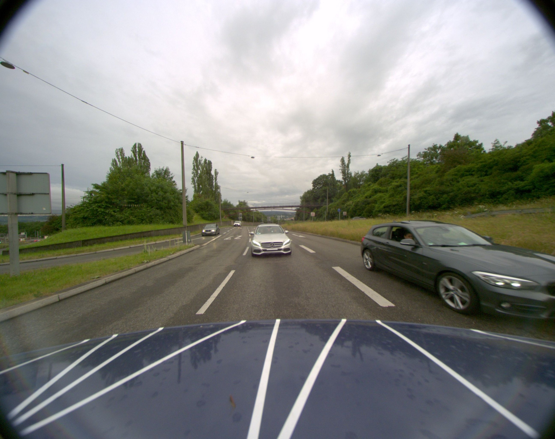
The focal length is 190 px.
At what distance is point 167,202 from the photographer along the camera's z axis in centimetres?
2749

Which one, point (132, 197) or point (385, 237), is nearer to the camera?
point (385, 237)

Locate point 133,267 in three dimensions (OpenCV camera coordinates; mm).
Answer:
(-5432, 1720, 7298)

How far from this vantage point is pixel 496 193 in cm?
2005

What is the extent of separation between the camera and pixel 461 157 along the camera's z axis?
29.2 meters

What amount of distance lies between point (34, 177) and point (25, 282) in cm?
403

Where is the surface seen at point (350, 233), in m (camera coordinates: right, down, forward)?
(4.94, 0.81, 13.45)

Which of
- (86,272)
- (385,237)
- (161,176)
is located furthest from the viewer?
(161,176)

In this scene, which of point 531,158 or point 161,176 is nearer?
point 531,158

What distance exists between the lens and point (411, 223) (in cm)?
1220

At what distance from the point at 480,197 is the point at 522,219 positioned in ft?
63.4

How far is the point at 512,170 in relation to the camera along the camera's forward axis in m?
22.7

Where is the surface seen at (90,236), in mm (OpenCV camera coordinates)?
(-16927, 1377, 17565)

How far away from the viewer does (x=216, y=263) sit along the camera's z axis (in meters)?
8.16

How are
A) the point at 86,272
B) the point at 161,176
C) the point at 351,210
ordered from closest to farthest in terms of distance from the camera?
1. the point at 86,272
2. the point at 161,176
3. the point at 351,210

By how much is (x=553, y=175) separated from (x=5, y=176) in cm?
3371

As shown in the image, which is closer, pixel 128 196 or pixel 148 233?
pixel 148 233

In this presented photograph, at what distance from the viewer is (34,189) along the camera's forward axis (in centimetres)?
708

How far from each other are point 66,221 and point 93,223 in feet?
28.5

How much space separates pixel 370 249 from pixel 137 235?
68.2ft

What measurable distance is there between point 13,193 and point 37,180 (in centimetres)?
88

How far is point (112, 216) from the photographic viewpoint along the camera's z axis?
79.3 ft

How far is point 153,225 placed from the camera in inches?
915
